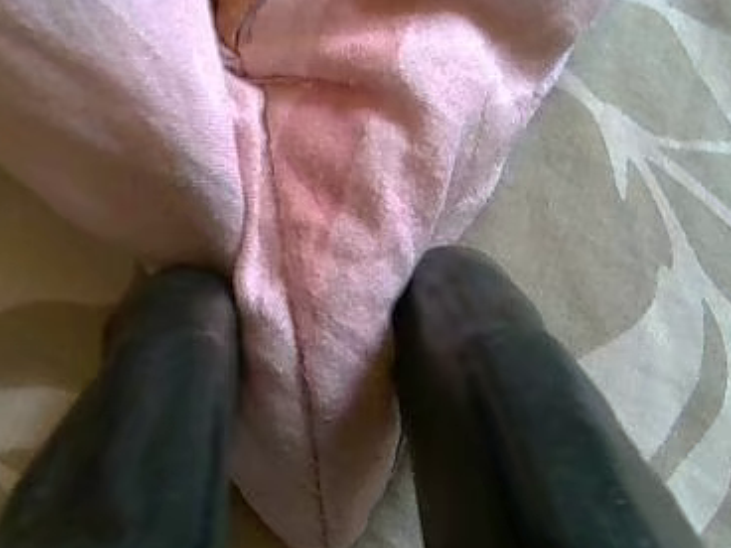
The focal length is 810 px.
Is point [700, 304] less than 7.1 cm away from where the picture was taken? Write 1 for yes and 0 for no. 0
what is distance between point [700, 304] and point [521, 328] 5.9 cm
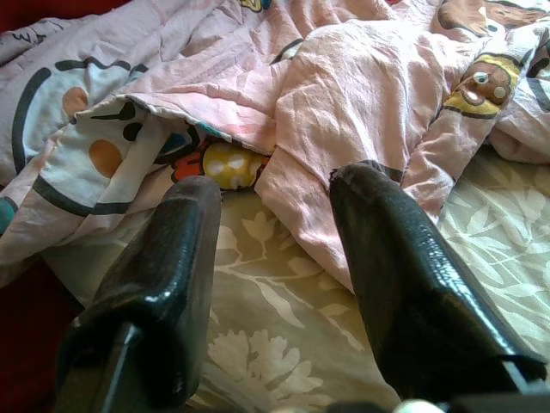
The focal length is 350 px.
Is point [435, 91] less than 20 cm away from where the picture was taken? Write 1 for yes and 0 for no. 0
what is distance between point [311, 48] and point [43, 37] 31.8 cm
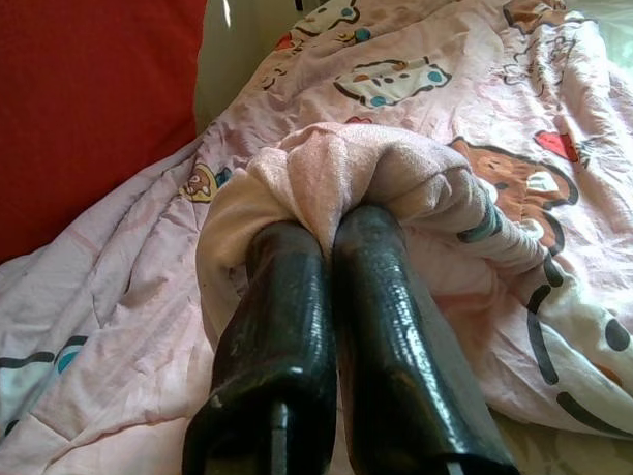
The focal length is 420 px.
Is point [543, 10] less than 35 cm away from where the picture was taken? Write 1 for yes and 0 for no. 0
what is distance between point [543, 10] and point [244, 306] 98.0 cm
